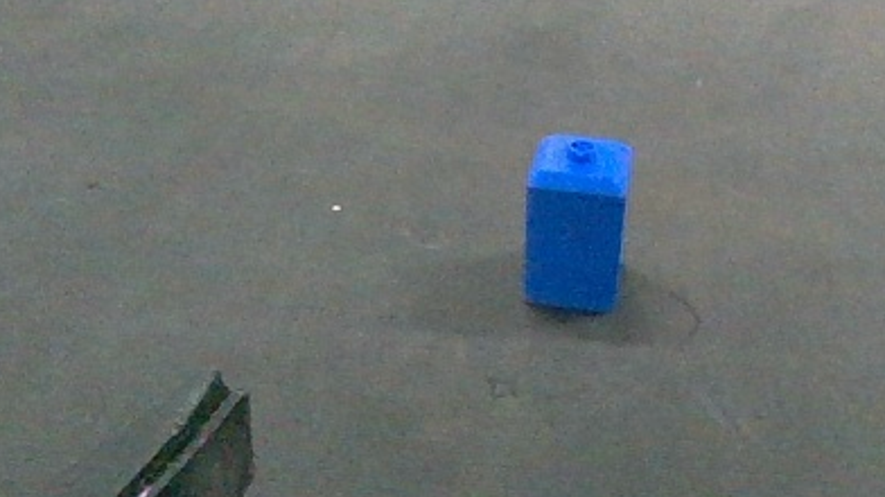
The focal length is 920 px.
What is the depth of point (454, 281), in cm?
45.6
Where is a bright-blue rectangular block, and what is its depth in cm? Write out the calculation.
Location: (579, 227)
Edges: (565, 311), (583, 136)
Size in the image = √((583 − 565)² + (311 − 136)²) = 176 px
Physical size ≈ 8.5 cm
Distance from the camera = focal length × physical size ÷ size in the image = 920 × 8.5 ÷ 176 = 44.4 cm
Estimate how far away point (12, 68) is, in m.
0.655
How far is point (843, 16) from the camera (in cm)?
82.6
